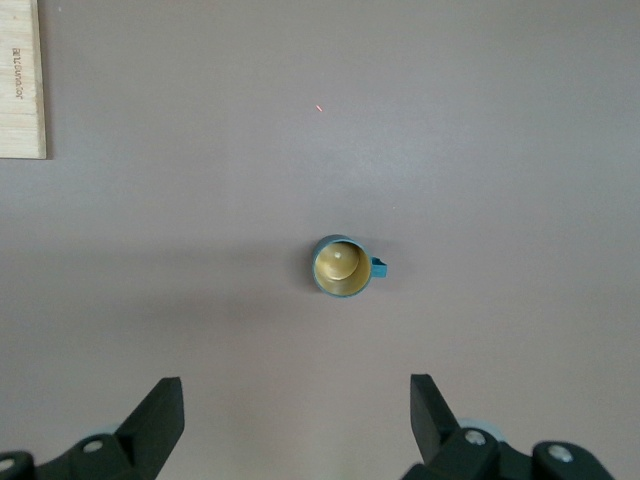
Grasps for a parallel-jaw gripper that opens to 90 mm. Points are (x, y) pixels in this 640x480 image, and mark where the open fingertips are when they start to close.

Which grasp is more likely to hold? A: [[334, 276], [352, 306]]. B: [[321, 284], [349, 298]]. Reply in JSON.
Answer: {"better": "A", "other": "slips"}

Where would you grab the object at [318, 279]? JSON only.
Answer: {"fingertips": [[351, 267], [389, 282]]}

